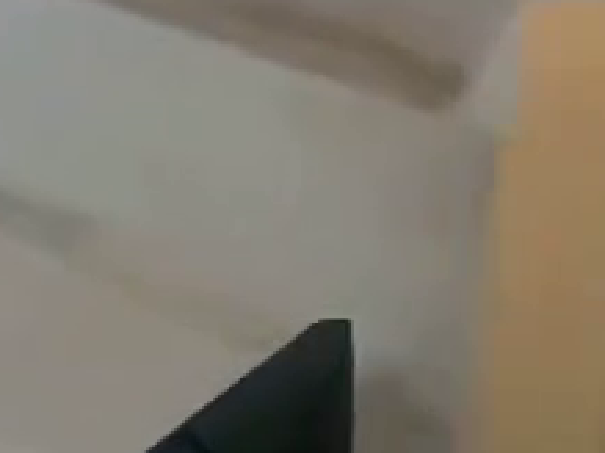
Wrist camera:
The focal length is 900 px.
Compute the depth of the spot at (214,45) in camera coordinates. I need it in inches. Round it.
6 inches
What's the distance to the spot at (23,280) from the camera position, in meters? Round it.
0.13 meters
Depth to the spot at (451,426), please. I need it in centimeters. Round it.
11 centimeters
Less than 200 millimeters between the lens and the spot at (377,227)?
yep
